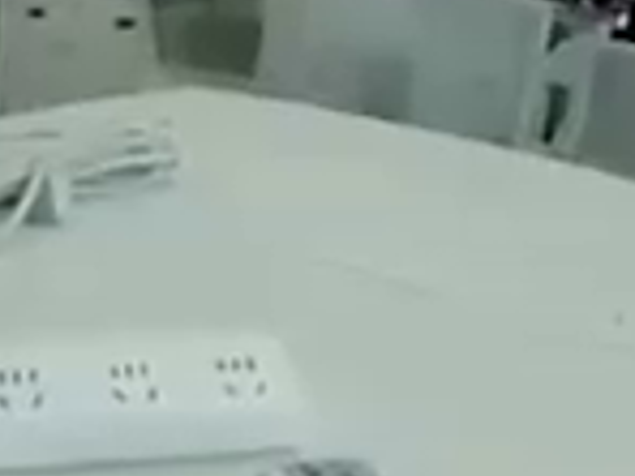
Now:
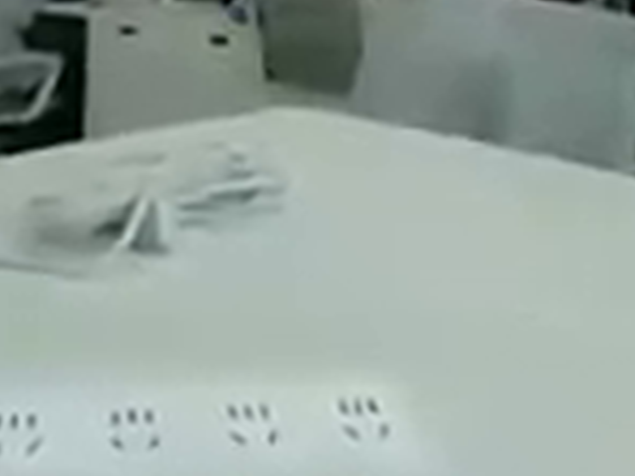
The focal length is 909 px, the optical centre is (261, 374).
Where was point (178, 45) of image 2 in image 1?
[84, 27]
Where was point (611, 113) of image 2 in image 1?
[514, 93]
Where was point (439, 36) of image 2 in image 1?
[344, 17]
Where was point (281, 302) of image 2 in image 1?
[170, 271]
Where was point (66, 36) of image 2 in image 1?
out of view
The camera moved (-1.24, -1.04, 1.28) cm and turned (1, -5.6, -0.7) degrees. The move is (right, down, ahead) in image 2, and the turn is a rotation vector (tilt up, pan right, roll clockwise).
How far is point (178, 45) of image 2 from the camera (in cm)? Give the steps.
Match in image 1: (84, 27)
Lens distortion: too large to triangulate
Estimated depth ≈ 301.0 cm
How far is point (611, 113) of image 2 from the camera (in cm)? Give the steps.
Match in image 1: (514, 93)
Lens distortion: too large to triangulate
Estimated depth ≈ 118.7 cm
